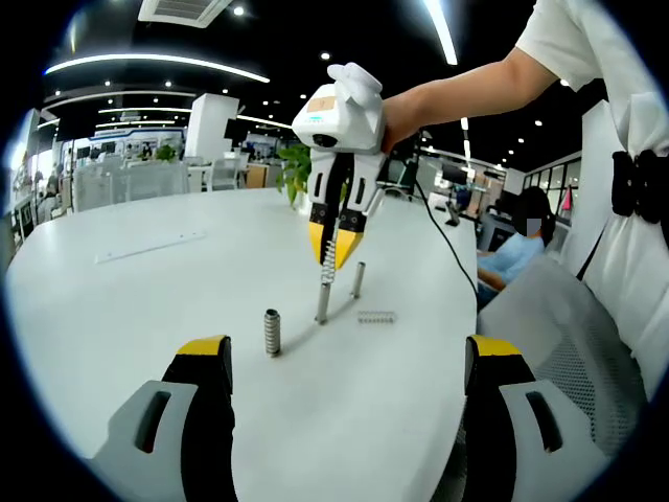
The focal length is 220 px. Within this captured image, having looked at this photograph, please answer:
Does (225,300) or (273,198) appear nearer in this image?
(225,300)

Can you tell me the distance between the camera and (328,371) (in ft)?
0.67

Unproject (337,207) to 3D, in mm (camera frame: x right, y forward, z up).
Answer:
(-6, 243, 42)

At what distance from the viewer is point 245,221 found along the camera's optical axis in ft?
2.00

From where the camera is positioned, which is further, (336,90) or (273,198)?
(273,198)

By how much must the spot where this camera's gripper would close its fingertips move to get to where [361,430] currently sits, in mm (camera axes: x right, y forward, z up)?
(12, 26, -101)

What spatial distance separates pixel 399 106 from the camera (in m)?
0.20

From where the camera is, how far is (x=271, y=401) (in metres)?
0.15

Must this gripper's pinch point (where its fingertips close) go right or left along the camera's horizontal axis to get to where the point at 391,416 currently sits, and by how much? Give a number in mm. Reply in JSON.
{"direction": "right", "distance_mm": 42}

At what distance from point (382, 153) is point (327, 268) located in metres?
0.14

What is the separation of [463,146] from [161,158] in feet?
22.81

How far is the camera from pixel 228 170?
274.2 centimetres

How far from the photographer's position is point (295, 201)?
2.611 feet

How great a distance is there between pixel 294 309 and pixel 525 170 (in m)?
7.20

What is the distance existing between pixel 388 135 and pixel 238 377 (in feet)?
0.94

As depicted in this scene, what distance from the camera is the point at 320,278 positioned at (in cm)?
38.5

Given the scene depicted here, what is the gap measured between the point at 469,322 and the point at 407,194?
174.2cm

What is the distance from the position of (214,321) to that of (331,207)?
0.656ft

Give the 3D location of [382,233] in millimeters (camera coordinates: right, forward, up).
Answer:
(131, 731, 40)

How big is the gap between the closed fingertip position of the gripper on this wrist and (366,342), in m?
0.15

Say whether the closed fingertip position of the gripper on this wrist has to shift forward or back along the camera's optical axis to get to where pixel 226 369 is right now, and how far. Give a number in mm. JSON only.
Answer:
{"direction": "back", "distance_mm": 40}

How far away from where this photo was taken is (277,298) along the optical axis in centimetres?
30.6

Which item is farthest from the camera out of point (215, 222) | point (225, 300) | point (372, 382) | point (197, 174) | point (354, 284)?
point (197, 174)

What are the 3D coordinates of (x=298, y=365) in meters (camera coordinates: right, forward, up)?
(-0.046, 0.203, -0.125)

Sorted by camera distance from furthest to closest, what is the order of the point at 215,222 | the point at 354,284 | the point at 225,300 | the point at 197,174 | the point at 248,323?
the point at 197,174 > the point at 215,222 > the point at 354,284 > the point at 225,300 > the point at 248,323

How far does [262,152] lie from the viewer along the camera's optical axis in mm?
5827

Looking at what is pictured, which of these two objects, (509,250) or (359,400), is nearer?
(359,400)
